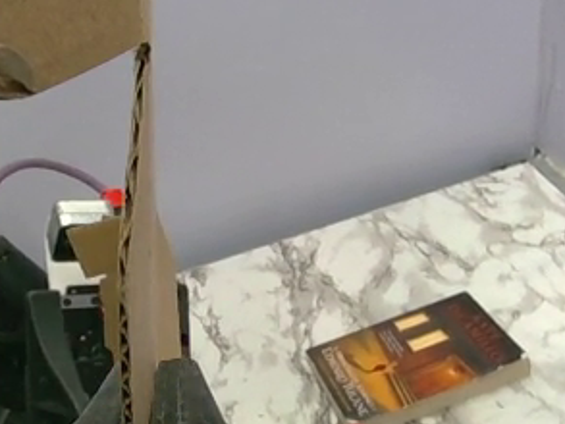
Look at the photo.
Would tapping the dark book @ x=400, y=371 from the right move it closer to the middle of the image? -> yes
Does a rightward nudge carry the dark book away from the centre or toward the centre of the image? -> away from the centre
